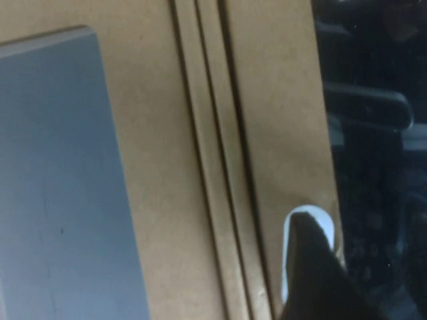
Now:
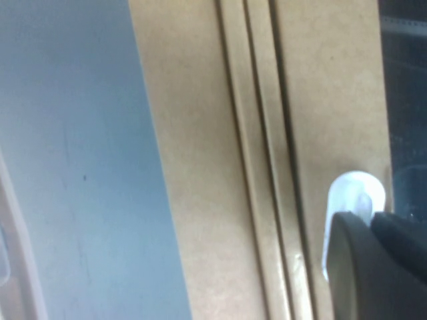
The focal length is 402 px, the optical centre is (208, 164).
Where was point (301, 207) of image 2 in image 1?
[263, 253]
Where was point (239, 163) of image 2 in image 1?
[204, 211]
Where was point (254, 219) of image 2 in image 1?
[219, 265]
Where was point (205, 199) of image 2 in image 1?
[173, 246]
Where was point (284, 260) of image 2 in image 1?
[249, 306]
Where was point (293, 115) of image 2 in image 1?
[253, 167]
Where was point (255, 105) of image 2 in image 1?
[218, 157]
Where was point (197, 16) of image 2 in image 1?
[165, 79]
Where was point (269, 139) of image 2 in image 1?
[232, 189]
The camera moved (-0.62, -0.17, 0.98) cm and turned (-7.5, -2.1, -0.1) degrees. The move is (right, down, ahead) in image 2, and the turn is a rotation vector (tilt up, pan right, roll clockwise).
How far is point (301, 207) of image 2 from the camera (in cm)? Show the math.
Same point in image 1: (263, 253)
Lens distortion: small
Without the rotation = (263, 253) rotated by (7.5, 2.1, 0.1) degrees = (277, 199)
Disparity in x = 277 − 301 = -24 px
Pixels from centre = 277 − 208 = 69 px
Depth = (focal length × move right − pixels from centre × move ahead) ÷ disparity = (402 × (-0.62) − 69 × 0.98) ÷ (-24) = (-249.24 − 67.62) ÷ (-24) = -316.86 ÷ (-24) = 13.2 cm
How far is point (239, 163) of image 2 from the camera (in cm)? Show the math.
Same point in image 1: (204, 211)
Lens distortion: small
Without the rotation = (204, 211) rotated by (7.5, 2.1, 0.1) degrees = (219, 158)
Disparity in x = 219 − 239 = -20 px
Pixels from centre = 219 − 208 = 11 px
Depth = (focal length × move right − pixels from centre × move ahead) ÷ disparity = (402 × (-0.62) − 11 × 0.98) ÷ (-20) = (-249.24 − 10.78) ÷ (-20) = -260.02 ÷ (-20) = 13.0 cm
